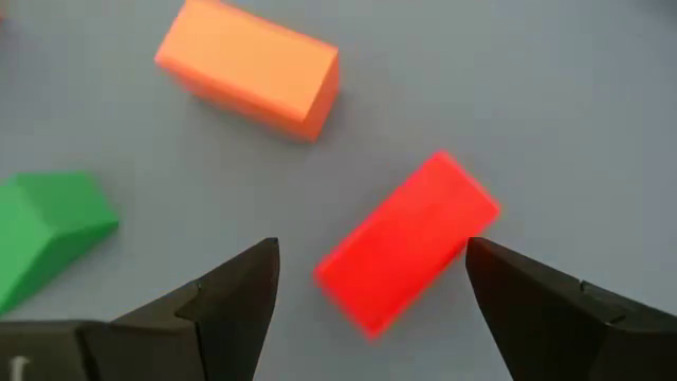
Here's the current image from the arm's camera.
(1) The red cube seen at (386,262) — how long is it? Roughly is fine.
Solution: Roughly 6 centimeters.
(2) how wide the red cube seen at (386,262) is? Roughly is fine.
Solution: I'd put it at 3 centimeters.
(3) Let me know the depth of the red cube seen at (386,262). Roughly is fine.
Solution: About 11 centimeters from the camera.
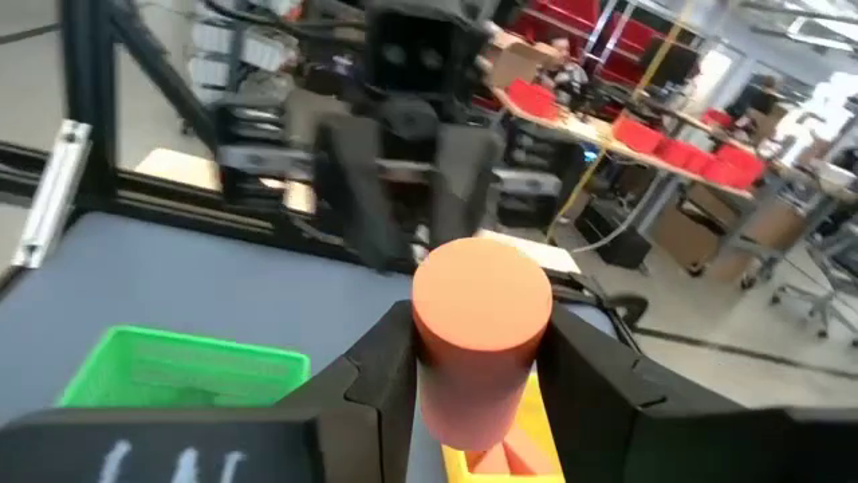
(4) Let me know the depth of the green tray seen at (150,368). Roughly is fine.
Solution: About 34 centimeters from the camera.
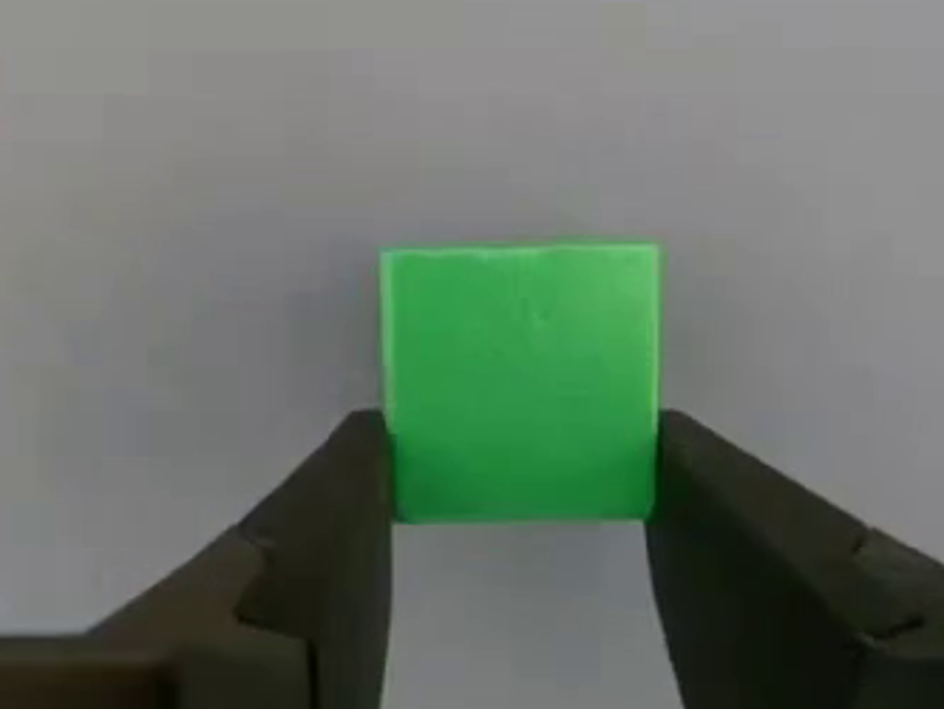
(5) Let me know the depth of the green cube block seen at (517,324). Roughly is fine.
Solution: About 10 centimeters from the camera.
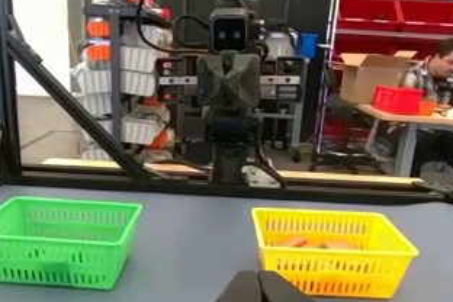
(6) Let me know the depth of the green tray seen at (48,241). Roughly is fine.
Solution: About 43 centimeters from the camera.
